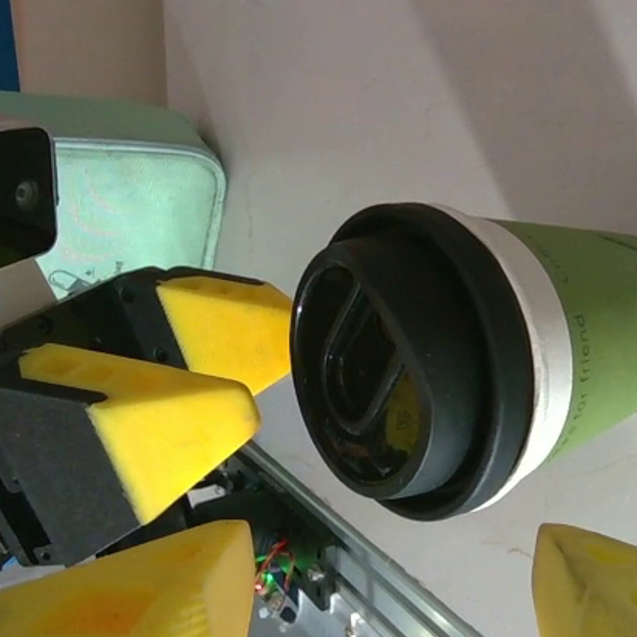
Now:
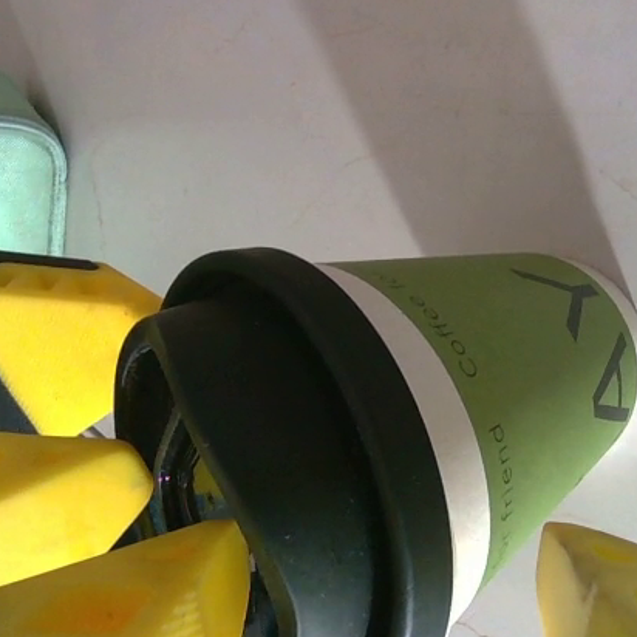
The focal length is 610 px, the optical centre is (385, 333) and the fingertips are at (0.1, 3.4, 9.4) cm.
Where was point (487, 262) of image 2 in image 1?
[581, 230]
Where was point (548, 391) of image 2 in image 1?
[619, 308]
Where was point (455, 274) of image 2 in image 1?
[553, 227]
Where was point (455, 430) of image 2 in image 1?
[551, 308]
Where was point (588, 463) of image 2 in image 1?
out of view
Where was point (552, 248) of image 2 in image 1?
[632, 230]
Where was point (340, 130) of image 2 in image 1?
[462, 146]
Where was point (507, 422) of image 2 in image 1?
[588, 317]
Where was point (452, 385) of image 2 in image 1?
[550, 283]
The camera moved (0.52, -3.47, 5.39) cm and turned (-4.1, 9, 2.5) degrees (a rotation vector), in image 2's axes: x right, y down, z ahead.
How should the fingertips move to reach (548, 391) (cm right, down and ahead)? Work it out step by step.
Match in image 1: (619, 308)
Lens distortion: small
Corrected for the turn = (619, 308) rotated by (4.1, -9, -2.5) degrees = (513, 258)
Parallax in y = 258 - 391 = -133 px
Pixels from centre = 258 - 333 = -75 px
Depth = (focal length * move down - pixels from centre * move ahead) / parallax = (610 * (-3.47) - (-75) * 5.39) / (-133) = (-2116.7 - (-404.25)) / (-133) = -1712.45 / (-133) = 12.9 cm
Right of the camera = (x - centre x) * depth / focal length = (548 - 385) * 12.9 / 610 = 3.4 cm
Down from the camera = (y - centre y) * depth / focal length = (391 - 333) * 12.9 / 610 = 1.2 cm
From the fingertips = (right, down, depth) - fingertips = (3.4, 1.2, 12.9) - (0.1, 3.4, 9.4) = (3.3, -2.2, 3.5) cm
Would the fingertips close on that exact spot? no
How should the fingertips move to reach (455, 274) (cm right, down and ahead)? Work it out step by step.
Match in image 1: (553, 227)
Lens distortion: small
Corrected for the turn = (553, 227) rotated by (4.1, -9, -2.5) degrees = (450, 180)
Parallax in y = 180 - 274 = -94 px
Pixels from centre = 180 - 333 = -153 px
Depth = (focal length * move down - pixels from centre * move ahead) / parallax = (610 * (-3.47) - (-153) * 5.39) / (-94) = (-2116.7 - (-824.67)) / (-94) = -1292.03 / (-94) = 13.7 cm
Right of the camera = (x - centre x) * depth / focal length = (455 - 385) * 13.7 / 610 = 1.6 cm
Down from the camera = (y - centre y) * depth / focal length = (274 - 333) * 13.7 / 610 = -1.3 cm
From the fingertips = (right, down, depth) - fingertips = (1.6, -1.3, 13.7) - (0.1, 3.4, 9.4) = (1.5, -4.7, 4.3) cm
Would the fingertips close on that exact spot? no
